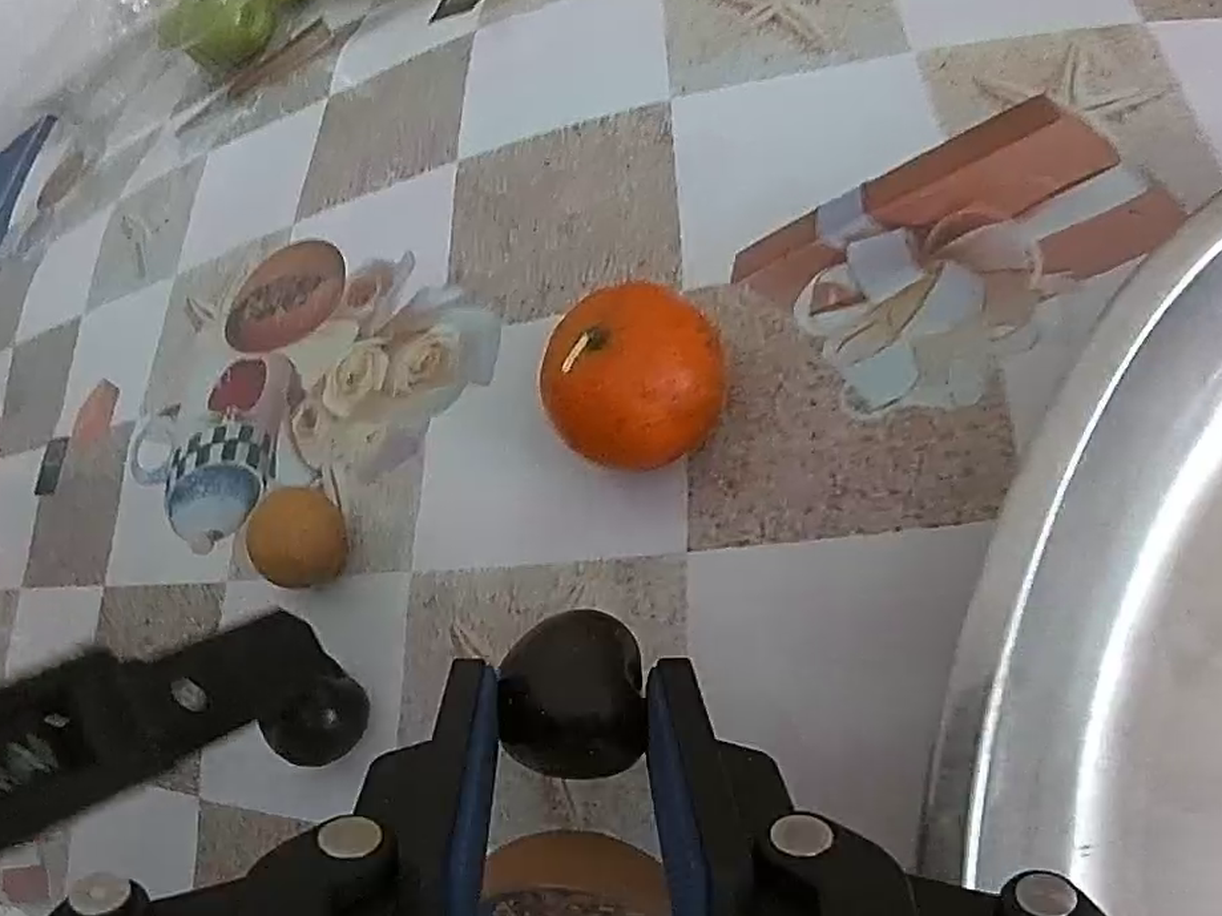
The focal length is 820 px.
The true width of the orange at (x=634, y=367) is 0.035 m.
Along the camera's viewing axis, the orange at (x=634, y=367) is 0.147 m out.
